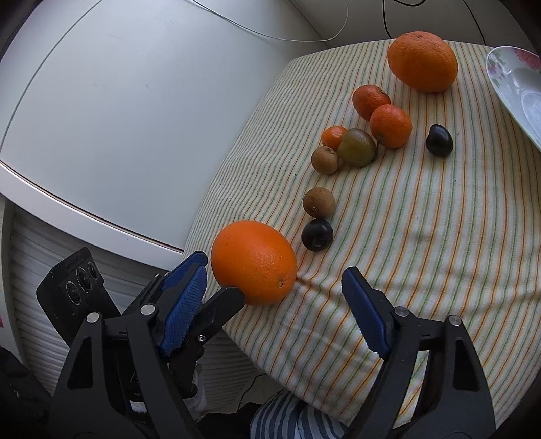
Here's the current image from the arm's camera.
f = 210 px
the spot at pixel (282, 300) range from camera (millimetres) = 168
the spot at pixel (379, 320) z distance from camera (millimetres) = 66
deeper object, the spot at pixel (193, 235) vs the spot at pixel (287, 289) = spot at pixel (193, 235)
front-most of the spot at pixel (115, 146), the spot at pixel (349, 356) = spot at pixel (349, 356)
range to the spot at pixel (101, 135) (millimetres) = 205
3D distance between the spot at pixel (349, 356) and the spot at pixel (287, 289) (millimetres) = 68
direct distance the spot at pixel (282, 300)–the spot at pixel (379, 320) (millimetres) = 111
